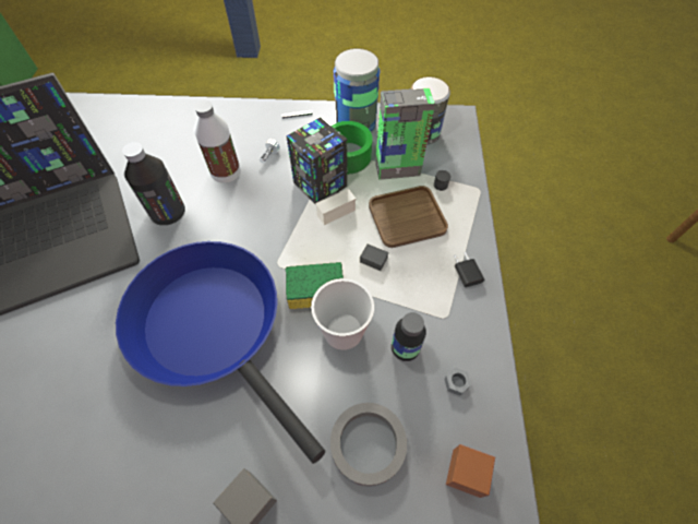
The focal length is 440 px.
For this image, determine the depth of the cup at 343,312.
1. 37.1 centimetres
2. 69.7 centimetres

2

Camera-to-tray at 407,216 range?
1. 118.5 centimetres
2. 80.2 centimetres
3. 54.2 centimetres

2

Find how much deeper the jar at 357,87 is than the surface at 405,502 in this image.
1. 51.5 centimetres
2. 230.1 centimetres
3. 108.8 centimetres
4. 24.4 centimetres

4

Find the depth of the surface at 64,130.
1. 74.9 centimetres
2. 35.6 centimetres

1

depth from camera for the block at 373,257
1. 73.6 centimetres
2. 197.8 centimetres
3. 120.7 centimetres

1

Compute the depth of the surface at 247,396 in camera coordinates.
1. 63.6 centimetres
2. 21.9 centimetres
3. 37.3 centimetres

1

